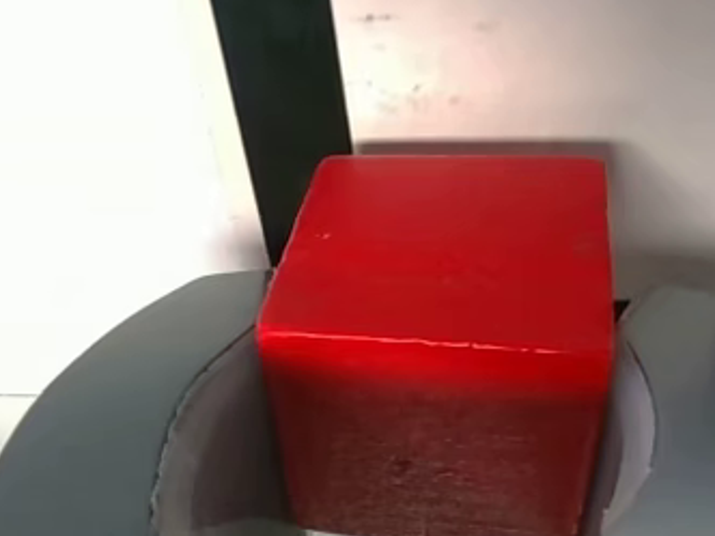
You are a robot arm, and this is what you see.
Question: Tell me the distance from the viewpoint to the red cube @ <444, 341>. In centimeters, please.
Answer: 9.6

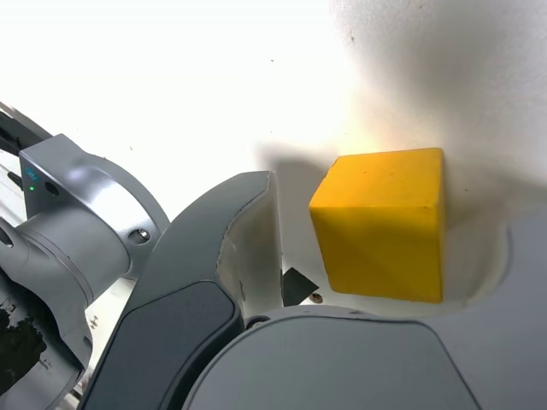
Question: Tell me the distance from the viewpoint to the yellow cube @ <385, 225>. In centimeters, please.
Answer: 10.4

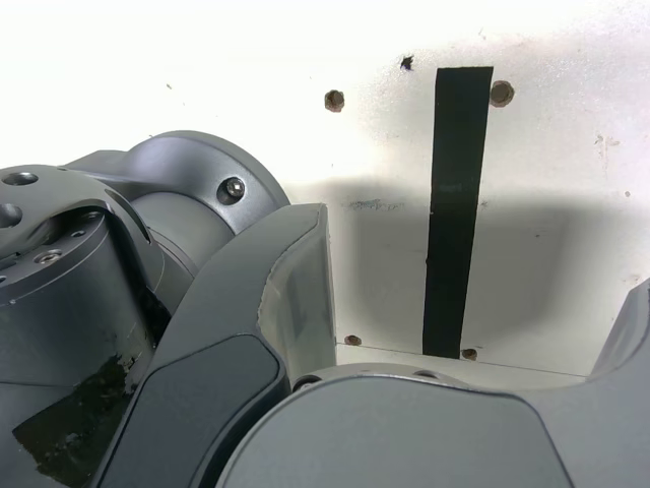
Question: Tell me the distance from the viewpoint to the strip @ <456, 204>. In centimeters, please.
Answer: 17.5

